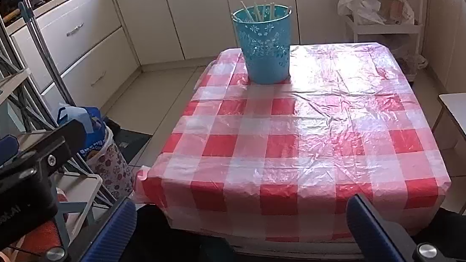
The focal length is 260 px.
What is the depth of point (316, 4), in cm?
122.0
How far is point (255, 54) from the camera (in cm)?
54.7
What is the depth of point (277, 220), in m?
0.384
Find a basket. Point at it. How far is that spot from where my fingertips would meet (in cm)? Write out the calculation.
Where the fingertips would meet: pixel (244, 198), depth: about 12.9 cm
Basket: pixel (264, 42), depth: about 52.0 cm
Ahead = object depth - fingertip depth = 52.0 - 12.9 = 39.1 cm
Right of the fingertips: about 4.6 cm
Down from the fingertips: about -21.1 cm
Total distance = sqrt(ahead^2 + right^2 + down^2) = sqrt(39.1^2 + 4.6^2 + (-21.1)^2) = 44.7 cm
